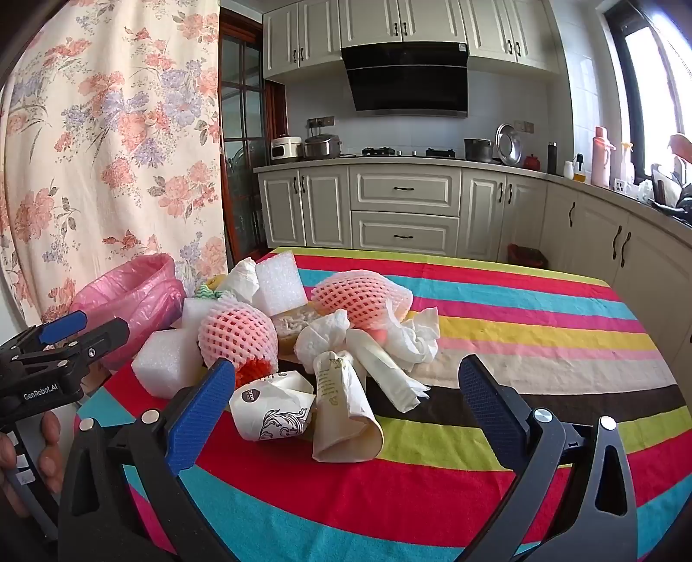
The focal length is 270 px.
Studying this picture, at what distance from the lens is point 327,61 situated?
1.49 metres

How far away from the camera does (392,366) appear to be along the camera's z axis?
22.0cm

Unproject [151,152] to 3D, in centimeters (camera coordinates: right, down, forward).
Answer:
(-48.0, -32.6, 46.1)

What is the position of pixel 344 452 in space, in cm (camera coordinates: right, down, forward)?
(-0.2, 13.3, 18.3)

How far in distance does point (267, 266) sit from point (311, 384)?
0.469 ft

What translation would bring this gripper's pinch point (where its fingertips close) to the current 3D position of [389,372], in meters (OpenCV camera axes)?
(0.034, 0.037, 0.088)

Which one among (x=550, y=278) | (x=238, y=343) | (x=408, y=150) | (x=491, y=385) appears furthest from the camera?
(x=408, y=150)

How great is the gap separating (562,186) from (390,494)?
163.5 centimetres

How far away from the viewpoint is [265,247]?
2361 mm

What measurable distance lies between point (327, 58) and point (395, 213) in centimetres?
135.8

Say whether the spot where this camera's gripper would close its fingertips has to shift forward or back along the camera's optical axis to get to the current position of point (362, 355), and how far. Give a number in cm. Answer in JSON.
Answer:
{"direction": "forward", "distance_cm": 10.8}

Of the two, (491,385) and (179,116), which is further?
(179,116)

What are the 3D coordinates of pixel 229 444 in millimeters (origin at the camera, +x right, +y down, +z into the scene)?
(-106, 143, 192)

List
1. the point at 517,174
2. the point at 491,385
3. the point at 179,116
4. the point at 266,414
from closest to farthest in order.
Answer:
1. the point at 491,385
2. the point at 266,414
3. the point at 179,116
4. the point at 517,174

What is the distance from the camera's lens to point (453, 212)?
1575mm

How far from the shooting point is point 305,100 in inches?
79.41

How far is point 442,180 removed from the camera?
4.961 ft

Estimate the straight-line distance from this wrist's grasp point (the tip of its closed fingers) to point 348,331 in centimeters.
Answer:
13.4

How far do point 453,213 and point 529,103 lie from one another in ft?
4.24

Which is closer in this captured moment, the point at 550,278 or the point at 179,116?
the point at 550,278

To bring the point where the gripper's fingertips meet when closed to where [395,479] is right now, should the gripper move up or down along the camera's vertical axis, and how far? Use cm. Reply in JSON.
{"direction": "down", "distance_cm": 11.2}

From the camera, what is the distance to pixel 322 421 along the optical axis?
0.20m

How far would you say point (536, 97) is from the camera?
4.361ft

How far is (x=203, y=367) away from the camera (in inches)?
10.70

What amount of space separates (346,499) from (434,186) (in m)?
1.70

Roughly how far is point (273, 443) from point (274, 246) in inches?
83.09

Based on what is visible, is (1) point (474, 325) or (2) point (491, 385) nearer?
(2) point (491, 385)
